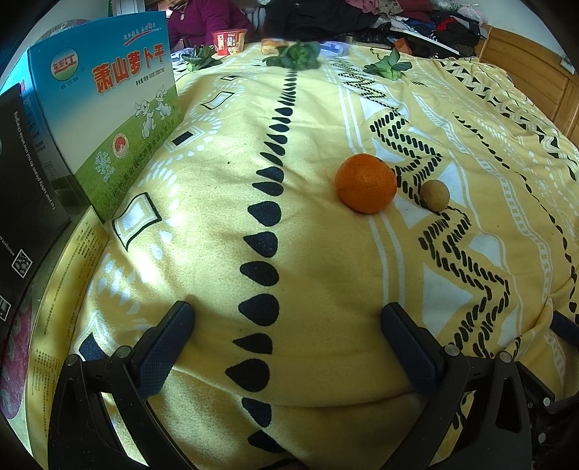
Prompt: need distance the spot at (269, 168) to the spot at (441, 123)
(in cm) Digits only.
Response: 29.0

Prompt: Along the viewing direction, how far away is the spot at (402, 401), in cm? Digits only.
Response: 6.6

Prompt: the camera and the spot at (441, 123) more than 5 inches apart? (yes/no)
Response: yes

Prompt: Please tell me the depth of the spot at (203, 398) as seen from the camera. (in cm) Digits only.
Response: 6.7

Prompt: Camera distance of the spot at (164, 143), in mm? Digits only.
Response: 181

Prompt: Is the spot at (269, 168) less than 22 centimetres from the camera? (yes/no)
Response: yes

